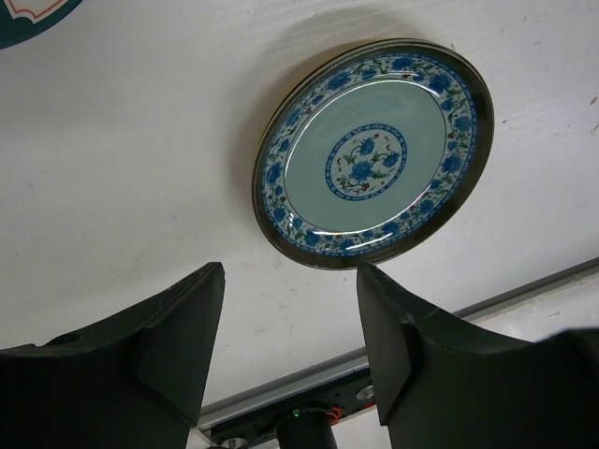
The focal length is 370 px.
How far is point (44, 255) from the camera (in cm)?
21.6
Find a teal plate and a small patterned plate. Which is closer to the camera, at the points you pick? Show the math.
Teal plate: pixel (25, 19), depth ≈ 13.4 cm
Small patterned plate: pixel (375, 149), depth ≈ 22.0 cm
Depths: 13.4 < 22.0
Answer: teal plate
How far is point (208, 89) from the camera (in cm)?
18.1
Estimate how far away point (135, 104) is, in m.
0.177
